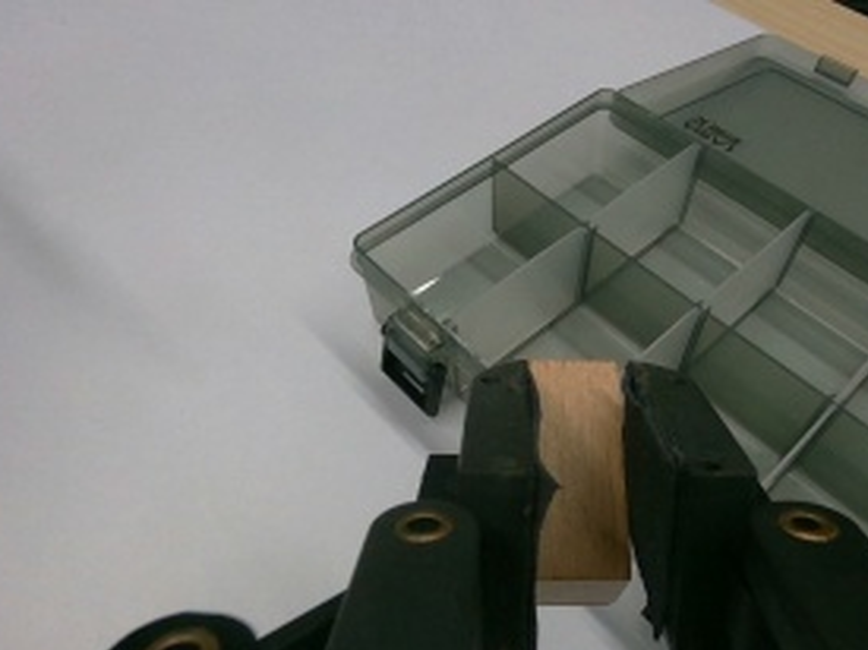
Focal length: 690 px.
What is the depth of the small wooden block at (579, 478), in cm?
9.4
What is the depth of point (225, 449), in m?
0.228
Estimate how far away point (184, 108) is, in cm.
32.7
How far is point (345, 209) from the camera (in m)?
0.292
